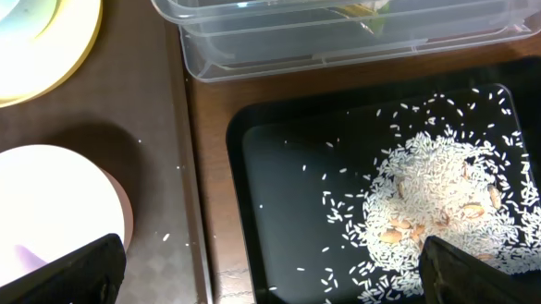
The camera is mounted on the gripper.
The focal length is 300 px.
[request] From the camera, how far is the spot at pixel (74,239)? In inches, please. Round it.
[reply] Approximately 10in.
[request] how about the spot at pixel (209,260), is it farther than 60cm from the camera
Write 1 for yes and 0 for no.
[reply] 0
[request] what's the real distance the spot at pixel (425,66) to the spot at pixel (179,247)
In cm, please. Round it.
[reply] It comes to 27cm.
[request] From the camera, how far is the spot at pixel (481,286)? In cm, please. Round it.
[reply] Roughly 7cm.
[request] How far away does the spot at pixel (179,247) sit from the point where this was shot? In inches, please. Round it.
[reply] 10in.
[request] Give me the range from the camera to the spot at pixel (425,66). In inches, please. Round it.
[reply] The spot at pixel (425,66) sits about 11in away.
